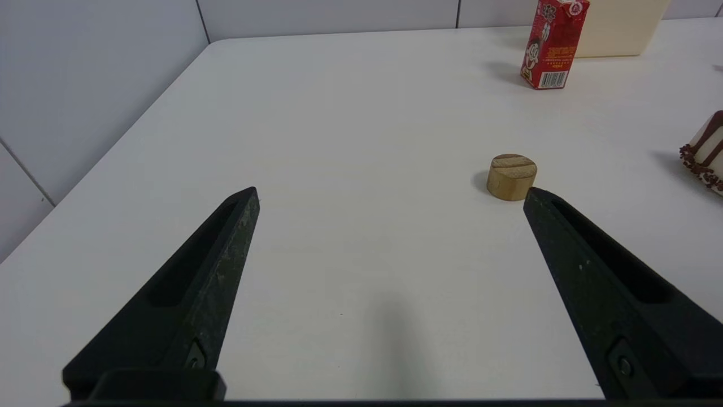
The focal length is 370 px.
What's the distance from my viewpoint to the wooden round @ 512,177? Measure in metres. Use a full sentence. Relative to the camera, the wooden round @ 512,177 sits at a depth of 0.252 m.
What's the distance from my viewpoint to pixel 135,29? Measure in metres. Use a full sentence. Relative to the camera, pixel 135,29 sits at a depth of 0.405 m.
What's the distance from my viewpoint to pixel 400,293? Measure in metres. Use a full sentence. Relative to the camera, pixel 400,293 sits at a depth of 0.210 m.
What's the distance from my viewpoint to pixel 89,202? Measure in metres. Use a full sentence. Relative to the camera, pixel 89,202 sits at a depth of 0.286 m.
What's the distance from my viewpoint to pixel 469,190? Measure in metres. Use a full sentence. Relative to the camera, pixel 469,190 sits at a depth of 0.275 m.
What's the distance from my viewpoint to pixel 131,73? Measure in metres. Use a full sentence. Relative to the camera, pixel 131,73 sits at a depth of 0.398 m.
